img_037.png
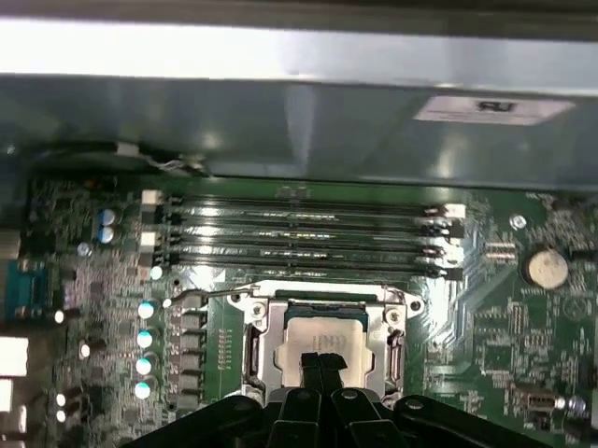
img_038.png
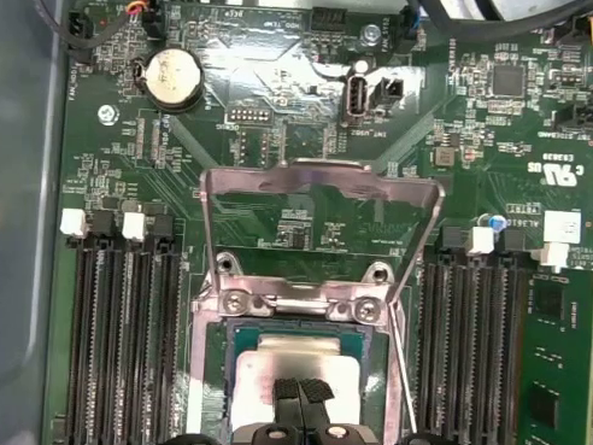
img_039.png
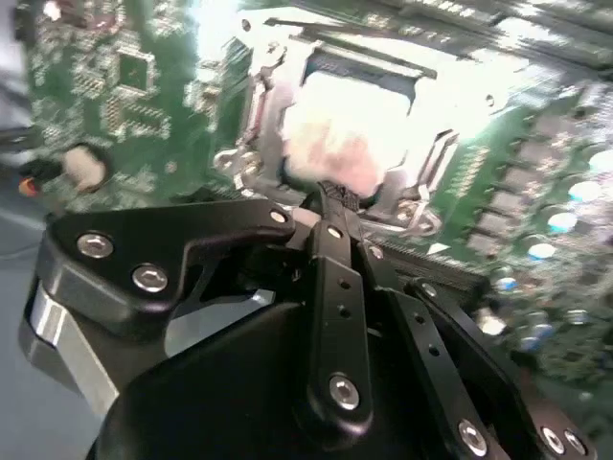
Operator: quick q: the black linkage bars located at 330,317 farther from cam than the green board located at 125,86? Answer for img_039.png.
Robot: No
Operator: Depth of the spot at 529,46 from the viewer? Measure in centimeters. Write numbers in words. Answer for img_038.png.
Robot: Eighteen centimetres
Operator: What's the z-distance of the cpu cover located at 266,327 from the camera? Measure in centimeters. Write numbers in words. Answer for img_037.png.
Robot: Nineteen centimetres
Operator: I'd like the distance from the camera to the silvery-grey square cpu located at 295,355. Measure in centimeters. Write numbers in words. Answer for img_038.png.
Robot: Seventeen centimetres
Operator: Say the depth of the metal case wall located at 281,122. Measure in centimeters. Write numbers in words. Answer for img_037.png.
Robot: Eleven centimetres
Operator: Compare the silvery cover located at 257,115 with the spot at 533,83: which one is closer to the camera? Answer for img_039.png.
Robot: The spot at 533,83
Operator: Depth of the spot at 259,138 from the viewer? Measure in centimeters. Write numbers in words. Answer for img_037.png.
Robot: Thirteen centimetres
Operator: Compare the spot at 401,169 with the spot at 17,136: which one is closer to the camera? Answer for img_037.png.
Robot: The spot at 17,136
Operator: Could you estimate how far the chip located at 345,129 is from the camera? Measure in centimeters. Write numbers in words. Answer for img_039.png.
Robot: Fifteen centimetres
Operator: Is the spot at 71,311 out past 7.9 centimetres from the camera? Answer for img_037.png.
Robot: Yes
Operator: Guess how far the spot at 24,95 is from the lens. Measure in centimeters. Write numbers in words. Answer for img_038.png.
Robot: Fifteen centimetres
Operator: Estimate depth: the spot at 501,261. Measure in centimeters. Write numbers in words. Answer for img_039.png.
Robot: Seventeen centimetres
